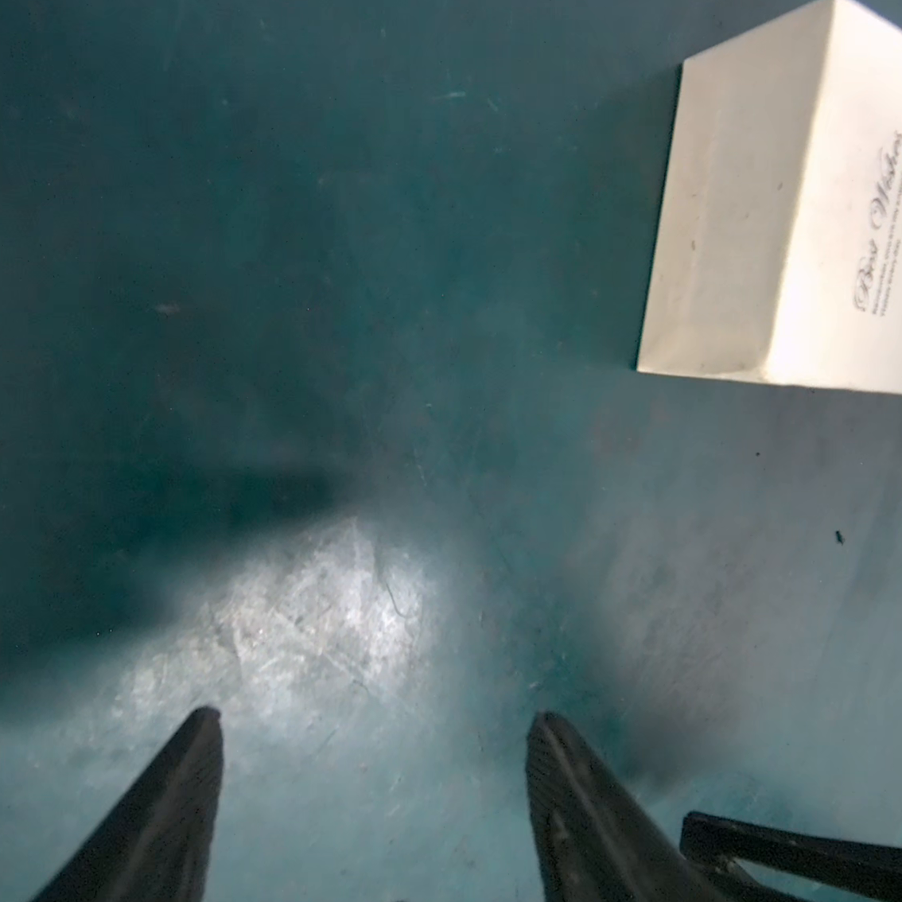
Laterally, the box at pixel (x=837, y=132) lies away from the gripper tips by four inches right.
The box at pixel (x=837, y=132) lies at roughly five inches from the camera.
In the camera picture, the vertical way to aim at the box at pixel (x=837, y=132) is up.
